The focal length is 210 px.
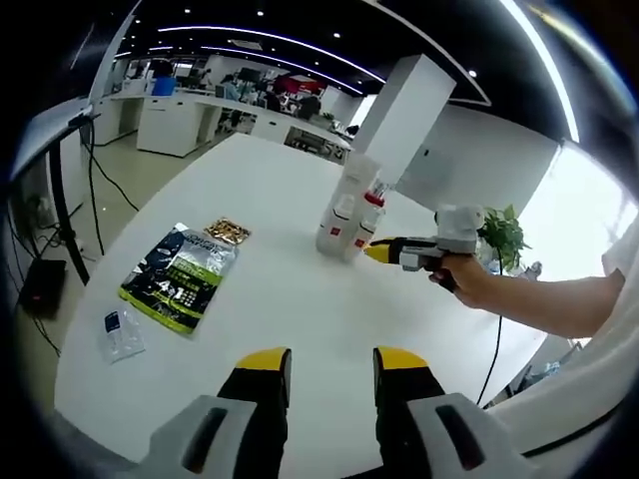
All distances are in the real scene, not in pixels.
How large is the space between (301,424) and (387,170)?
3006 millimetres

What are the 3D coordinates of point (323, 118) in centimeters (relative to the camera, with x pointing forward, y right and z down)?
(345.6, -10.0, -258.1)

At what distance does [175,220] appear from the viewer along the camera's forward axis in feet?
0.905

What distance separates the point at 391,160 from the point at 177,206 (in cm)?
285.1

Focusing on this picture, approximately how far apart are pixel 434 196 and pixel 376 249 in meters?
3.087

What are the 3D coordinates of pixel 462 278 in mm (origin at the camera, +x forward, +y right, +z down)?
(274, 203, 40)

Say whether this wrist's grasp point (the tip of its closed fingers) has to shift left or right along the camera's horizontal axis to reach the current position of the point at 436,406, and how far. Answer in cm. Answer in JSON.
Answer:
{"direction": "right", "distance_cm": 3.9}

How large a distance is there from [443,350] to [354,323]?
19.5cm

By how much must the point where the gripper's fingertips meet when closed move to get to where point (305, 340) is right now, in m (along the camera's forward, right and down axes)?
(0.112, -0.026, 0.055)

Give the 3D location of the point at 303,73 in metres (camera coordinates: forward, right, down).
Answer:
(4.196, -0.719, -4.930)

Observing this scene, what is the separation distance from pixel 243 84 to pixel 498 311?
5.408 m

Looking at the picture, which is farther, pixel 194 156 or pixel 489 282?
pixel 194 156

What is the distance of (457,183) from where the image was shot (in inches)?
98.95

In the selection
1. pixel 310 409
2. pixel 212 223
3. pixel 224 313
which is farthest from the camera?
pixel 212 223

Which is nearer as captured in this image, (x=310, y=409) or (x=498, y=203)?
(x=310, y=409)

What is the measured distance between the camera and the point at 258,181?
19.93 inches

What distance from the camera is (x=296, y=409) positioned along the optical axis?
0.165 m

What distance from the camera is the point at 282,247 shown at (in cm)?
34.8

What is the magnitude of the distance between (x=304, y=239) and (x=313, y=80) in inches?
244.61

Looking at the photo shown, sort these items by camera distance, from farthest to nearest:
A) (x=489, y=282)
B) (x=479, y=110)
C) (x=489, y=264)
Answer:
(x=479, y=110)
(x=489, y=264)
(x=489, y=282)

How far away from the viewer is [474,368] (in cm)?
30.9

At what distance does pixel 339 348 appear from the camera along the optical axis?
24.6cm

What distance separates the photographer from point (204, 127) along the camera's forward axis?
213.1cm

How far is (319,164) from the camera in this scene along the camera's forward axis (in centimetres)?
92.1

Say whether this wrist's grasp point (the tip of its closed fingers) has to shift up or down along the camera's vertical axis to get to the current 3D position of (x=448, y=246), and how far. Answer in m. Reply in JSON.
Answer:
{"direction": "up", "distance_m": 0.059}

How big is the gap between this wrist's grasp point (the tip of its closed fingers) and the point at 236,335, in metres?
0.130
